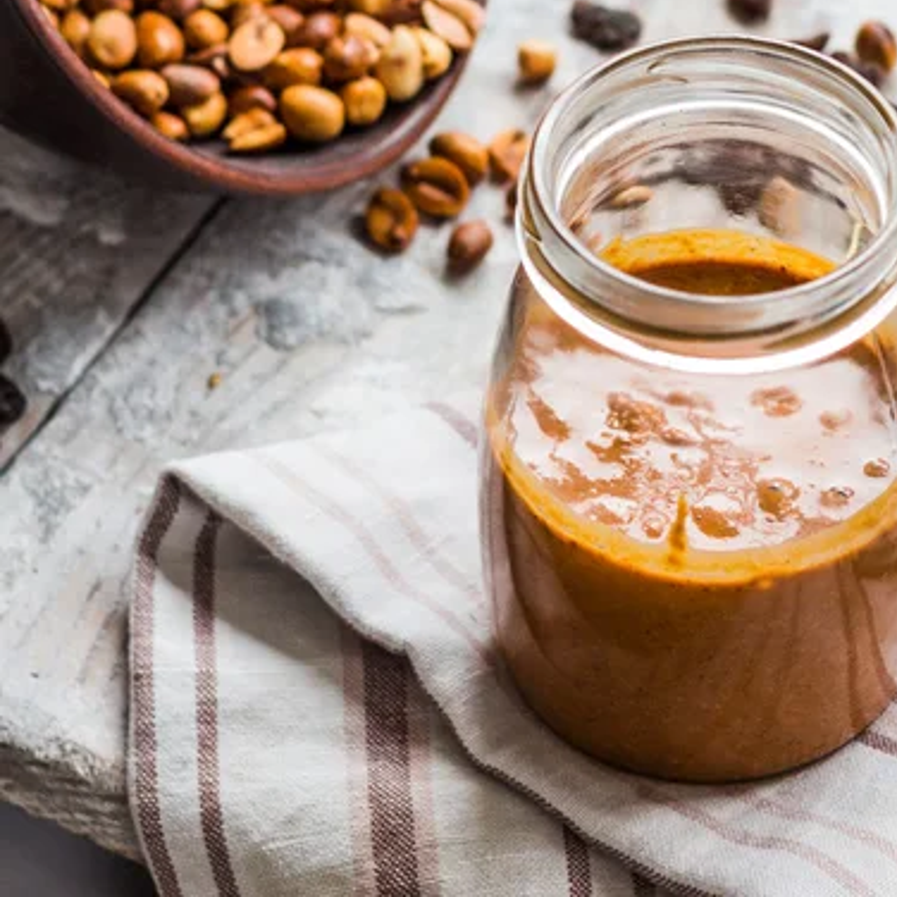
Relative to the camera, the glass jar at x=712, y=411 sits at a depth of 37.9 cm.
